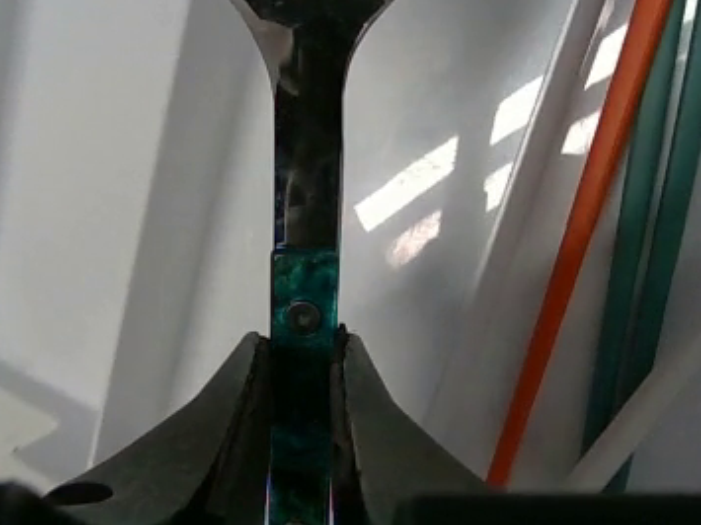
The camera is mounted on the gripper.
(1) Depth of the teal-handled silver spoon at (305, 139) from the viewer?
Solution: Roughly 125 millimeters.
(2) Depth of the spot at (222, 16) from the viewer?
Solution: Roughly 199 millimeters.
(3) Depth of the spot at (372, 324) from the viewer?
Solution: Roughly 200 millimeters.
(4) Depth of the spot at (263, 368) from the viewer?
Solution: Roughly 126 millimeters.
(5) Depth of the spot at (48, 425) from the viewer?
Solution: Roughly 252 millimeters.
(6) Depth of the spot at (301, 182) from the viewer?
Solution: Roughly 127 millimeters.
